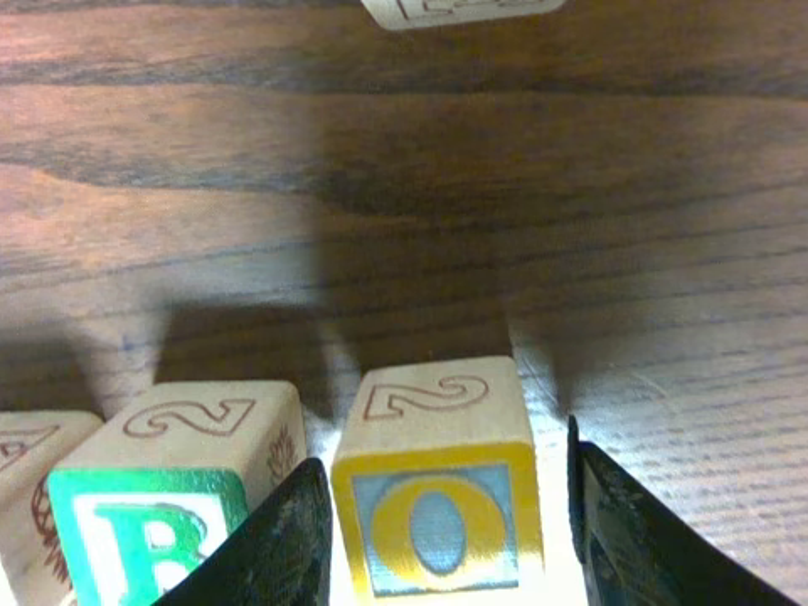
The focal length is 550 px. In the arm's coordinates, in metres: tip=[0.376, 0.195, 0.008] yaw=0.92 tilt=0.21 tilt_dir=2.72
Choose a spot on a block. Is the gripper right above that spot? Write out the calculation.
Block: at (435, 485)
Spot straight below the gripper: (434, 500)
Gap right in the image ≈ 0.000 m
Gap up in the image ≈ 0.011 m
Image right, in the arm's axes = (cos(yaw), sin(yaw)) = (cos(0.92), sin(0.92)) = (0.606, 0.796)
Image up, in the arm's axes = (-sin(yaw), cos(yaw)) = (-0.796, 0.606)
Move = gap right × image right + gap up × image up = 0.000 × (0.606, 0.796) + 0.011 × (-0.796, 0.606) = (-0.009, 0.007) m
Target = tip + move = (0.376, 0.195) + (-0.009, 0.007) = (0.367, 0.202) m
Length of the move = √((-0.009)² + 0.007²) = 0.011 m
Lined up (within 0.02 m)? 0.011 < 0.02, so yes
